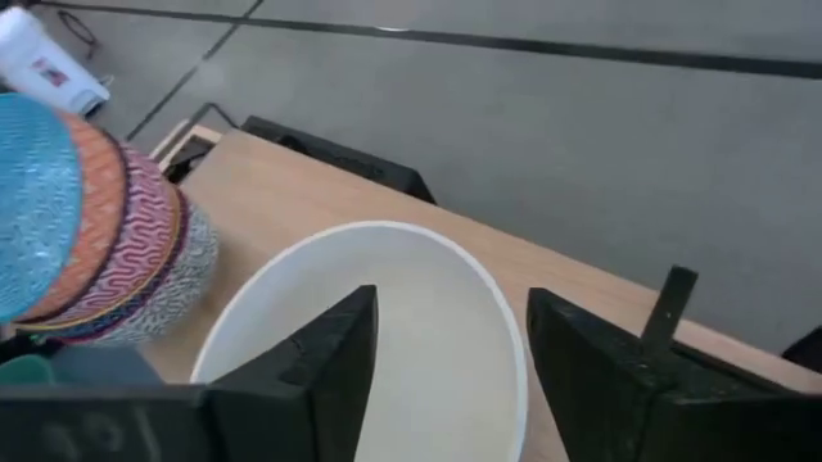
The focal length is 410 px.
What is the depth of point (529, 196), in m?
1.367
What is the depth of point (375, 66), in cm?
203.5
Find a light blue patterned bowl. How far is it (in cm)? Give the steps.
Location: (41, 173)
Opposite edges: (41, 104), (41, 297)
Span in pixels = 297 − 104 = 193 px
True span ≈ 10.5 cm
Distance from the camera = focal length × true span ÷ span in pixels = 410 × 10.5 ÷ 193 = 22.3 cm
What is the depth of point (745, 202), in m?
1.139
